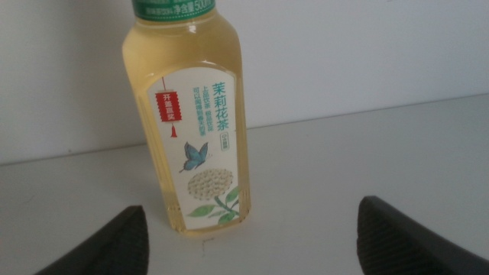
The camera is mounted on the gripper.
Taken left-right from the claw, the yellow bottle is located 33 mm left.
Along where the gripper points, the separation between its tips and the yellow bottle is 94 mm.
